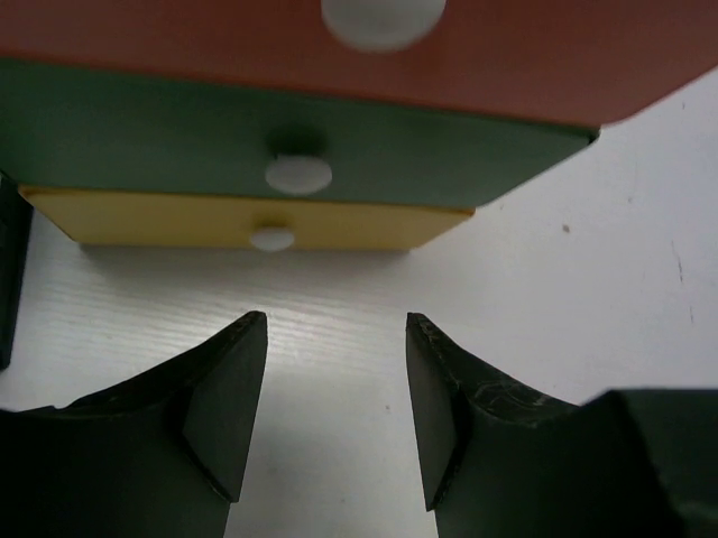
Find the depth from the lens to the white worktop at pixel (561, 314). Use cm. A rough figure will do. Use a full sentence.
The depth of the white worktop at pixel (561, 314) is 30 cm.

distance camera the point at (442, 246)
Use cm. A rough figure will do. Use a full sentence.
From the lens, the point at (442, 246) is about 28 cm away.

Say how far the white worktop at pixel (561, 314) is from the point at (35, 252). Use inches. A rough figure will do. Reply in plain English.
Straight-line distance, the white worktop at pixel (561, 314) to the point at (35, 252): 12 in.

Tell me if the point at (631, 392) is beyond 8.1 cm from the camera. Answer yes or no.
No.

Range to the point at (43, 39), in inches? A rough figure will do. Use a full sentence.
The range from the camera to the point at (43, 39) is 3 in.

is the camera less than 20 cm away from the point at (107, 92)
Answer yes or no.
Yes.

